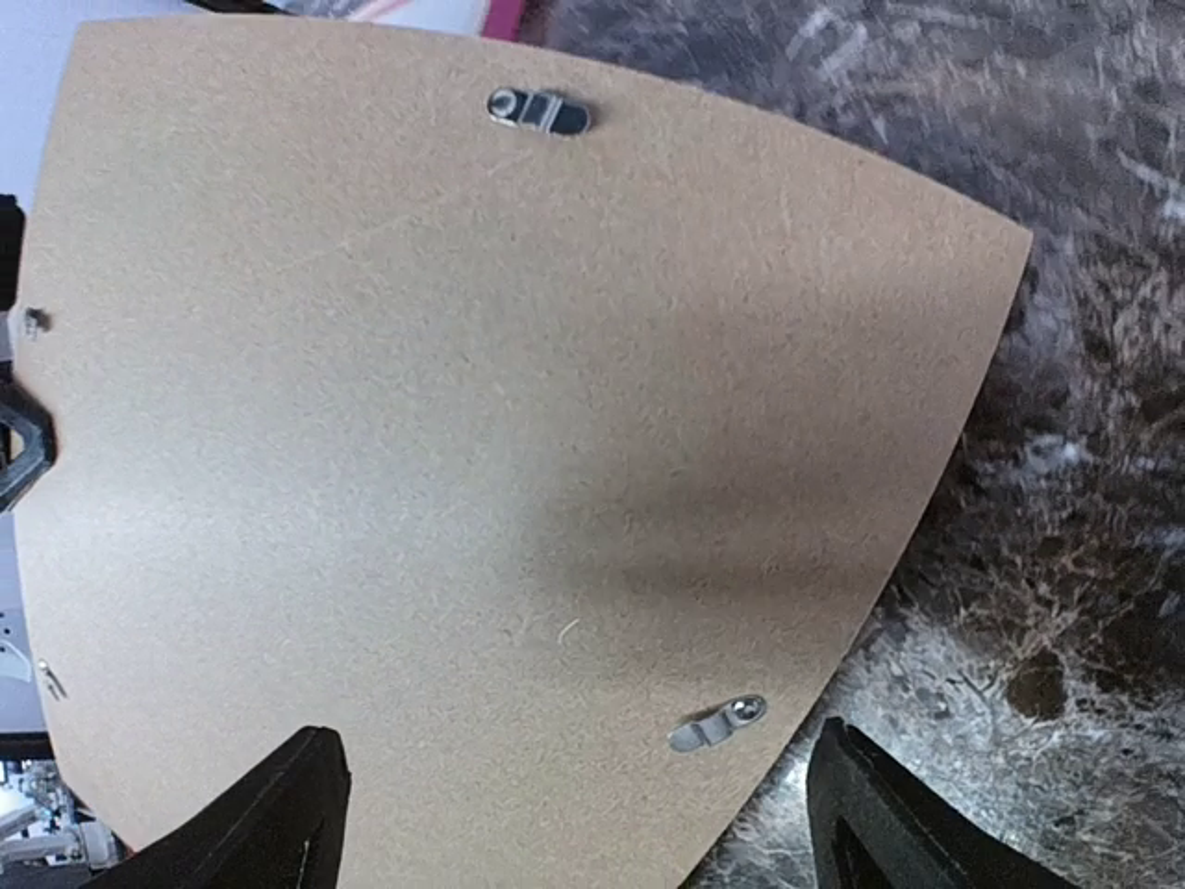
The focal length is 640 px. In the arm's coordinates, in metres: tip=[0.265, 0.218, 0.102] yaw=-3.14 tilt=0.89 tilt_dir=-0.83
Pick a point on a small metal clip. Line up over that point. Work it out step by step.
Small metal clip: pixel (713, 726)
Spot straight below the gripper: (727, 704)
Gap right in the picture: about -0.005 m
Gap up in the picture: about -0.007 m
Picture right, in the arm's axes = (cos(yaw), sin(yaw)) = (cos(-3.14), sin(-3.14)) = (-1.000, -0.002)
Picture up, in the arm's axes = (-sin(yaw), cos(yaw)) = (0.002, -1.000)
Move = gap right * picture right + gap up * picture up = -0.005 * (-1.000, -0.002) + (-0.007) * (0.002, -1.000) = (0.005, 0.007) m
Target = tip + move = (0.265, 0.218) + (0.005, 0.007) = (0.270, 0.225) m
Distance to move = sqrt(0.005^2 + 0.007^2) = 0.009 m
Lined up to begin with (within 0.02 m)? 0.009 < 0.02, so yes
